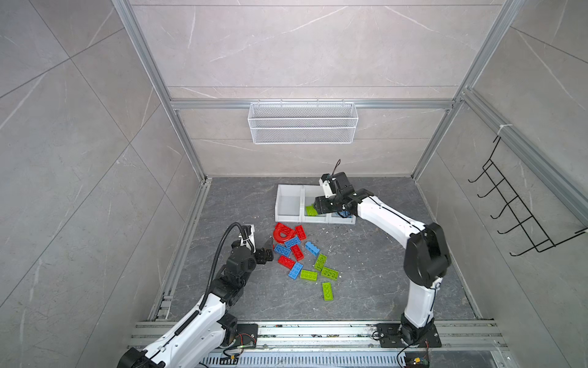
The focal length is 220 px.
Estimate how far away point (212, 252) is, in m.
0.950
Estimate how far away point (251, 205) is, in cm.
111.2
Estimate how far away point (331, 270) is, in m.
0.883
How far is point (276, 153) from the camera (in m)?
1.160
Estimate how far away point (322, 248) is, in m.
0.959
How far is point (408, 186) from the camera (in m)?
1.200
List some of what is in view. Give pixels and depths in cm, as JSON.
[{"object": "white left bin", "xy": [288, 207], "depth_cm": 108.8}, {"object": "white wire mesh basket", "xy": [338, 126], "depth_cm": 89.7}, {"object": "red lego brick", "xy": [299, 229], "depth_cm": 99.9}, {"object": "blue lego brick", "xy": [294, 241], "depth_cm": 95.8}, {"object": "red lego brick", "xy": [295, 248], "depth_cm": 93.6}, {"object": "blue lego brick", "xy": [294, 271], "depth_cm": 88.1}]
